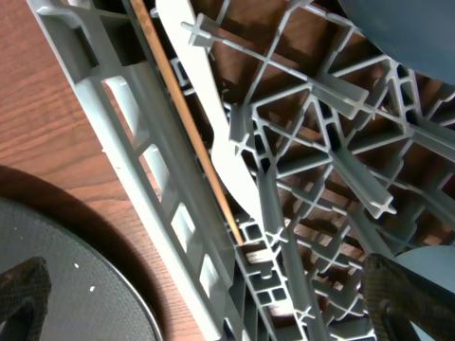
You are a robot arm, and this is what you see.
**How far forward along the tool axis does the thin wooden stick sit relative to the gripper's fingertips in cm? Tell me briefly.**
Estimated 13.6 cm.

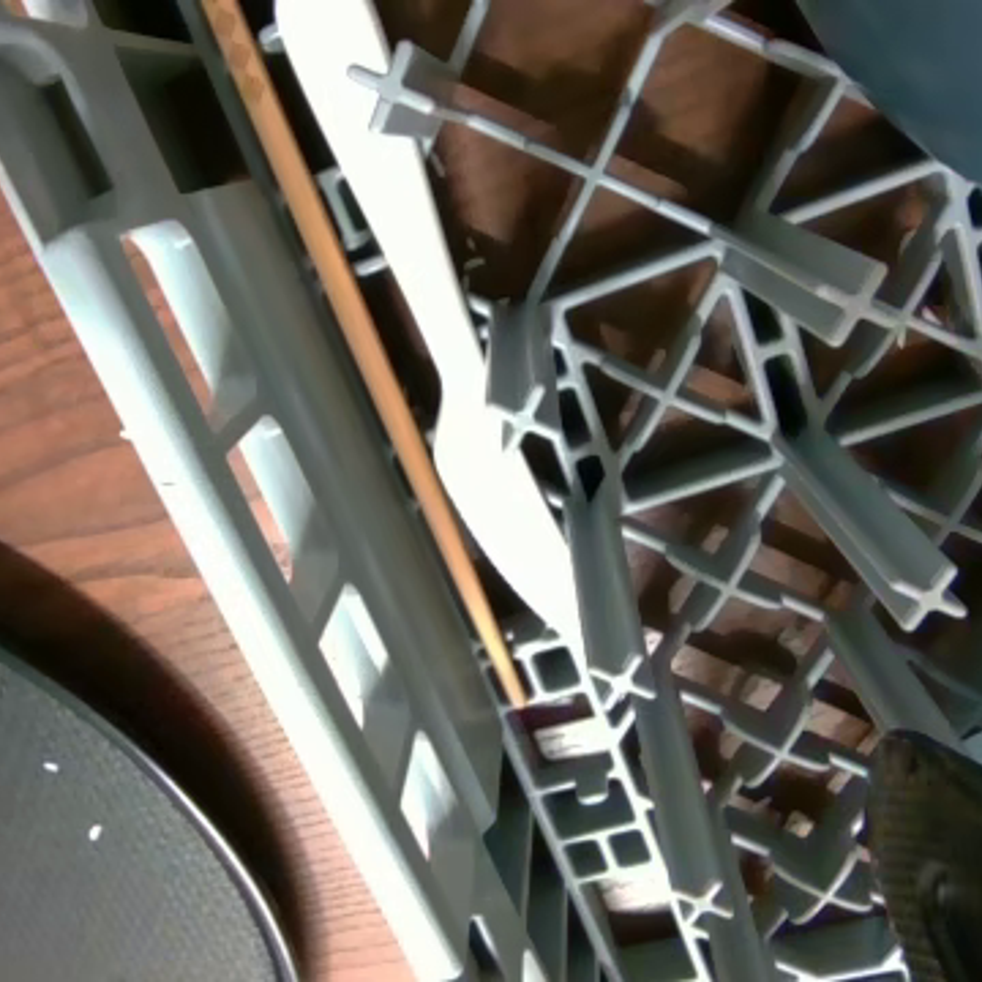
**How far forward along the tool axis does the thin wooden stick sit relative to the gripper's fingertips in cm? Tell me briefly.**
Estimated 14.0 cm.

